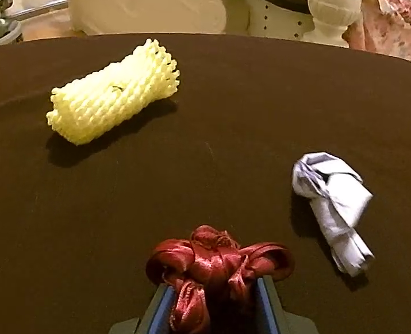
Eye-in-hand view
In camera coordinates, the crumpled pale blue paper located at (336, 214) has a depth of 15.3 centimeters.
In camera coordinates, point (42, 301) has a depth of 13.1 centimeters.
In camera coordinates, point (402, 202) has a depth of 18.3 centimeters.
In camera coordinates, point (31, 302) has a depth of 13.0 centimeters.
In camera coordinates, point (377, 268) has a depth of 14.9 centimeters.
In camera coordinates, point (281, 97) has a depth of 26.2 centimeters.
